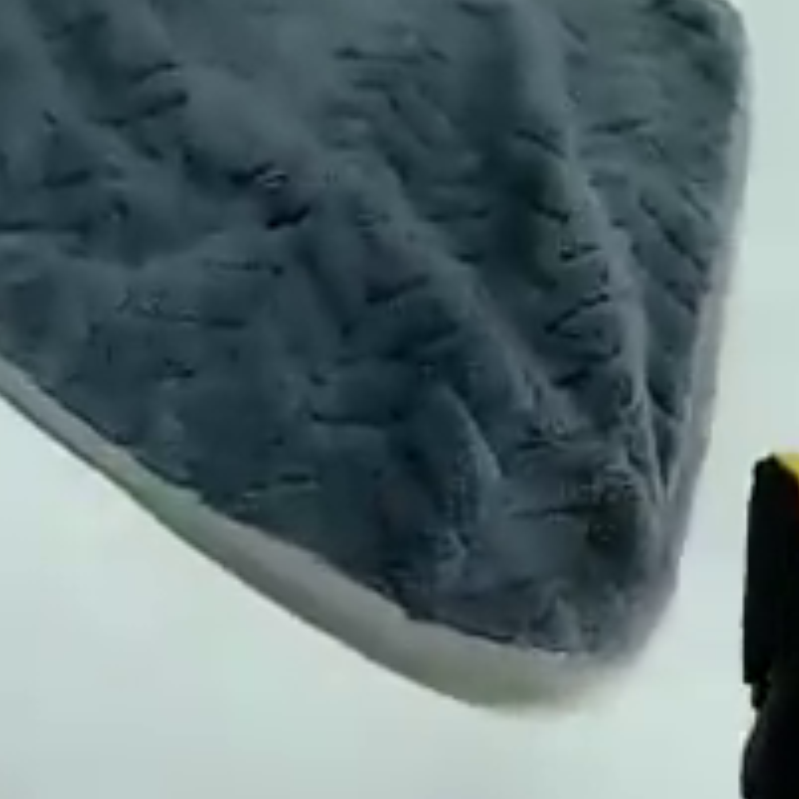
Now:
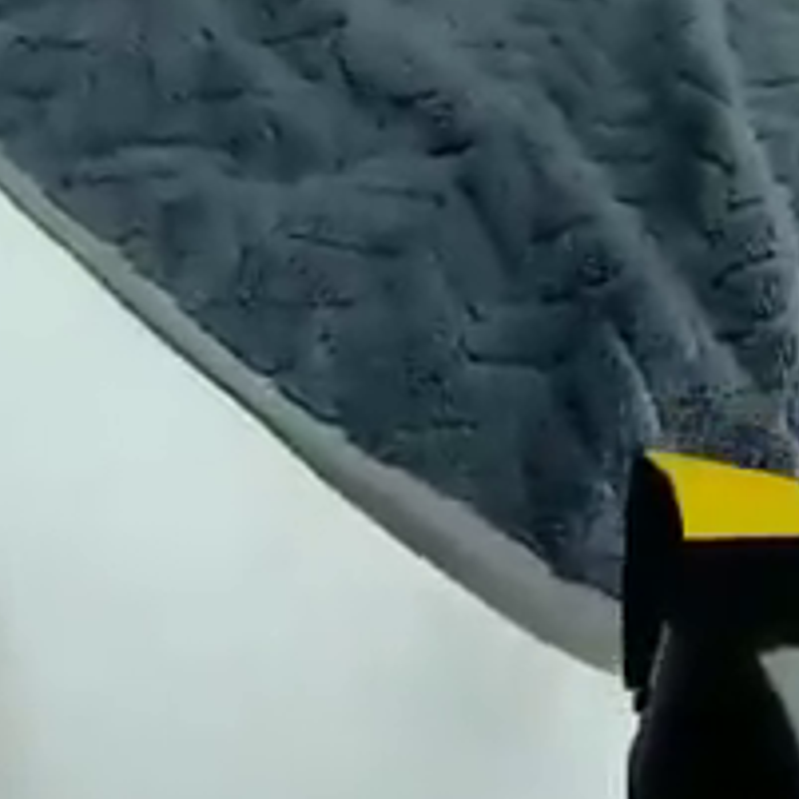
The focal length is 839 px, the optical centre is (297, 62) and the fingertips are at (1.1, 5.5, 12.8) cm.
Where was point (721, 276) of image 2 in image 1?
[556, 323]
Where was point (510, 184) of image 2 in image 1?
[345, 251]
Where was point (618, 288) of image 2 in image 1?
[453, 344]
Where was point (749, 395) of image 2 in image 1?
[586, 435]
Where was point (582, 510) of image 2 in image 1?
[429, 555]
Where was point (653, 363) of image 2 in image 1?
[489, 413]
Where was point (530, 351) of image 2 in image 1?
[367, 409]
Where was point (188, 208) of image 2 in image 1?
[39, 291]
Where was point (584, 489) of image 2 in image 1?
[429, 536]
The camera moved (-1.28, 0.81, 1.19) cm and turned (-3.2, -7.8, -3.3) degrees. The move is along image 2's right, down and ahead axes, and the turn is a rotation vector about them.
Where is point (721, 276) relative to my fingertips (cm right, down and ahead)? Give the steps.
Match in image 1: (556, 323)
Lens distortion: too large to triangulate
Depth by eye ≈ 17.2 cm
Right of the camera ≈ 9.8 cm
Down from the camera ≈ 5.0 cm
From the fingertips = (right, down, depth) − fingertips = (9.8, 5.0, 17.2) − (1.1, 5.5, 12.8) = (8.7, -0.5, 4.4) cm
Between the fingers? no
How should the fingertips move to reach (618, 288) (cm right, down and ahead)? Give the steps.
Match in image 1: (453, 344)
Lens distortion: too large to triangulate
Depth by eye ≈ 17.0 cm
Right of the camera ≈ 7.0 cm
Down from the camera ≈ 5.0 cm
From the fingertips = (right, down, depth) − fingertips = (7.0, 5.0, 17.0) − (1.1, 5.5, 12.8) = (5.9, -0.5, 4.2) cm
Between the fingers? no
